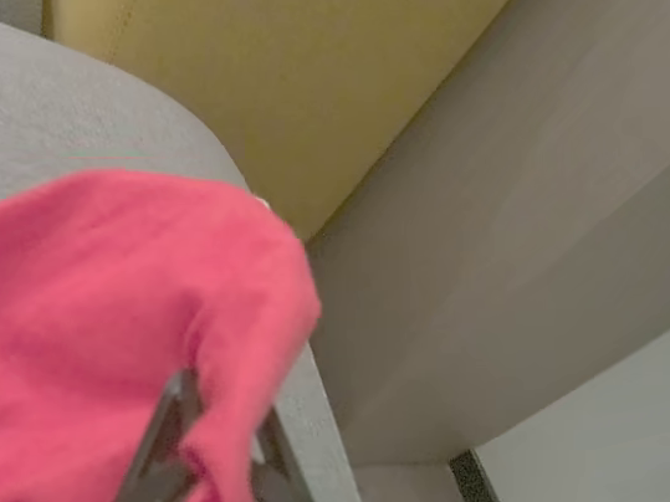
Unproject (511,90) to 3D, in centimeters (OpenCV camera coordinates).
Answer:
(13.8, -12.7, 55.7)

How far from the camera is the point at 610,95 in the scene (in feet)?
1.68

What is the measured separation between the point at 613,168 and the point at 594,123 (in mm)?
39

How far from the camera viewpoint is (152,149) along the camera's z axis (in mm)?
316

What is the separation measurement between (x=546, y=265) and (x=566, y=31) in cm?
17.9

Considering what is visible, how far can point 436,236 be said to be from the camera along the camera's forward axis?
1.955 ft

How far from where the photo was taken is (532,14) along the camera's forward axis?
550 mm

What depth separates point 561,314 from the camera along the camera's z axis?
1.962 feet

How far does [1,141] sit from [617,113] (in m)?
0.43

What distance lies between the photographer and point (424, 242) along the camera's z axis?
1.981 feet

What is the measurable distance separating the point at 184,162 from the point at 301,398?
0.476ft

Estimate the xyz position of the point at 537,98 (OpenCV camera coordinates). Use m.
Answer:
(0.155, -0.117, 0.545)

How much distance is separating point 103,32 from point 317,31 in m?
0.16

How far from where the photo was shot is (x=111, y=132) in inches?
11.87

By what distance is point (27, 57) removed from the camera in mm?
305

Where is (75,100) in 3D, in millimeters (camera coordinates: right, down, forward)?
(-129, -77, 301)

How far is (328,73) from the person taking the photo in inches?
19.23
